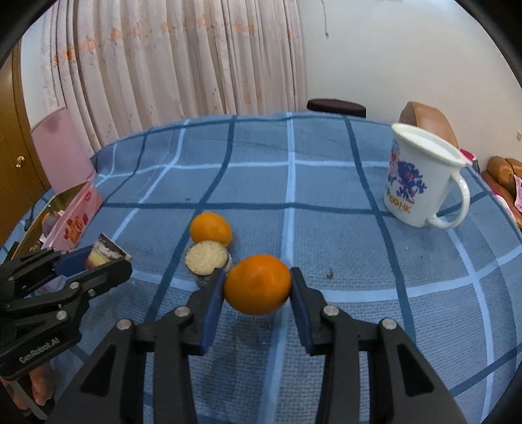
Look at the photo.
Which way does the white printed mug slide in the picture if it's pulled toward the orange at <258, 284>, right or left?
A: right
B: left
B
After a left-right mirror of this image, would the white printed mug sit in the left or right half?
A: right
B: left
B
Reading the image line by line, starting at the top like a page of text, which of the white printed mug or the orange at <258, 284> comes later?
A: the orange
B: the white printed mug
A
